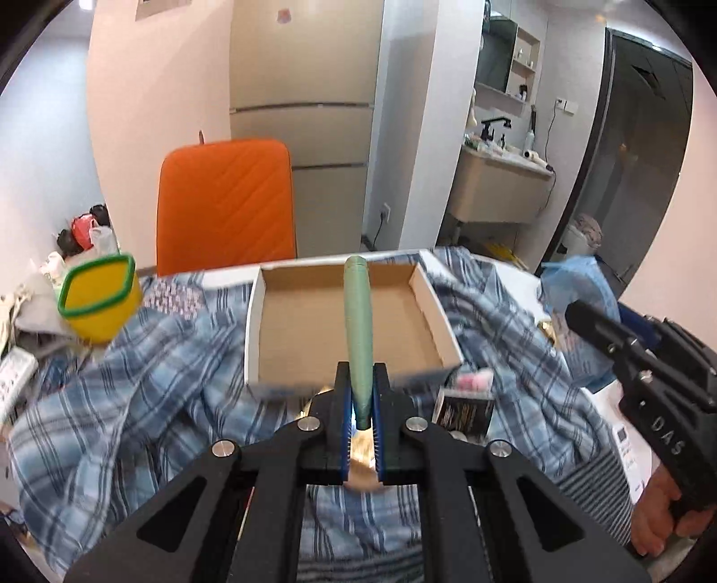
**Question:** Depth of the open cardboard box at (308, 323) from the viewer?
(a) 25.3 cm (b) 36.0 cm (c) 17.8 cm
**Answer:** (b)

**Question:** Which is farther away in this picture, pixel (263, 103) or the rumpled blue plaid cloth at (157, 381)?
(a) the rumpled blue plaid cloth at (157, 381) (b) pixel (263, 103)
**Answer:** (b)

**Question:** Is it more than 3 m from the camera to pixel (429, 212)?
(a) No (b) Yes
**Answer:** (a)

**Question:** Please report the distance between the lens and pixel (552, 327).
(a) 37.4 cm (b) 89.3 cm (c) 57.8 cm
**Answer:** (a)

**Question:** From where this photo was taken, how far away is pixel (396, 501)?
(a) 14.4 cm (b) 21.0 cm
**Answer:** (b)

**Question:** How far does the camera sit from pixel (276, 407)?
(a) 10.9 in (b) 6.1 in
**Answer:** (a)

